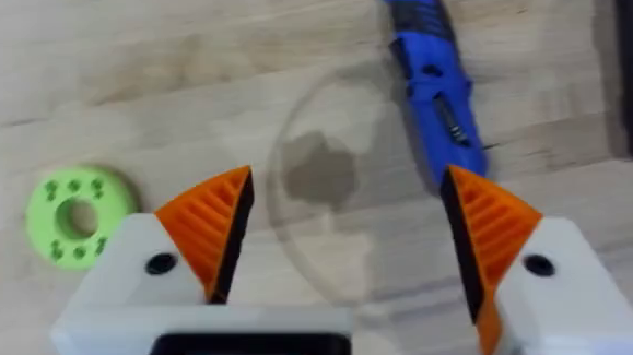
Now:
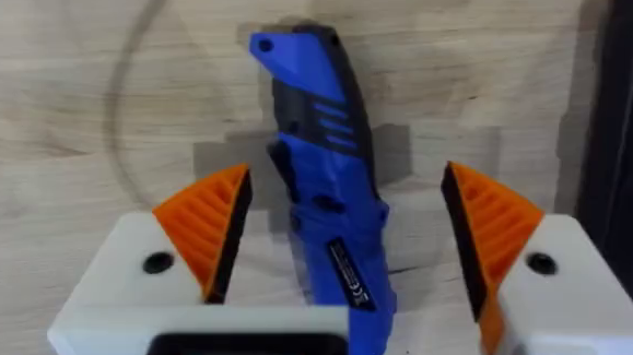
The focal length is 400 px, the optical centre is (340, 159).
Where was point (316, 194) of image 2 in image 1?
[422, 65]
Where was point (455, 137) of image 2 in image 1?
[513, 40]
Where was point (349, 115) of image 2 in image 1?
[438, 12]
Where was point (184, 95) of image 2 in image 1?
[335, 28]
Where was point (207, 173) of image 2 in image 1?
[350, 77]
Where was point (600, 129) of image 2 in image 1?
[622, 19]
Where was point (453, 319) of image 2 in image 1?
[537, 188]
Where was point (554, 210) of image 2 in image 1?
[604, 91]
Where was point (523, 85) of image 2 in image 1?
[556, 0]
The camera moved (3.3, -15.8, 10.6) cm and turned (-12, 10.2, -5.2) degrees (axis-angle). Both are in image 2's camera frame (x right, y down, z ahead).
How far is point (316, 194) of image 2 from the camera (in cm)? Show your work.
In image 1: (422, 65)
Lens distortion: small
Corrected for the turn = (422, 65) rotated by (12, -10.2, 5.2) degrees = (365, -21)
Shift in y = -21 - 194 = -215 px
Pixels from centre = -21 - 159 = -180 px
Depth = (focal length * move down - pixels from centre * move ahead) / shift = (400 * (-15.8) - (-180) * 10.6) / (-215) = (-6320 - (-1908)) / (-215) = -4412 / (-215) = 20.5 cm
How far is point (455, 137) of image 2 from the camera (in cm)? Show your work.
In image 1: (513, 40)
Lens distortion: small
Corrected for the turn = (513, 40) rotated by (12, -10.2, 5.2) degrees = (458, -34)
Shift in y = -34 - 137 = -171 px
Pixels from centre = -34 - 159 = -193 px
Depth = (focal length * move down - pixels from centre * move ahead) / shift = (400 * (-15.8) - (-193) * 10.6) / (-171) = (-6320 - (-2045.8)) / (-171) = -4274.2 / (-171) = 25.0 cm
